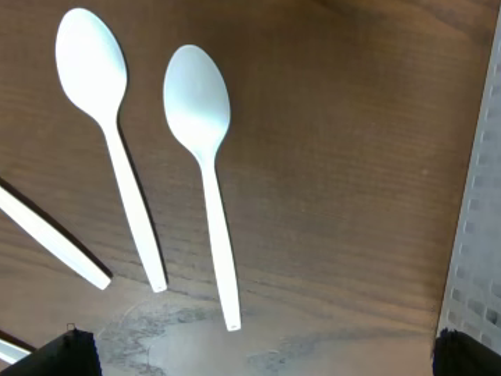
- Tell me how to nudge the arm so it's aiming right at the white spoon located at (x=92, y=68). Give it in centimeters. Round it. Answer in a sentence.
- It needs 10 centimeters to the left and 2 centimeters up.
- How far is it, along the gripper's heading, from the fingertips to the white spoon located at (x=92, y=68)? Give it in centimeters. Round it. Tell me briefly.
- Looks like 19 centimeters.
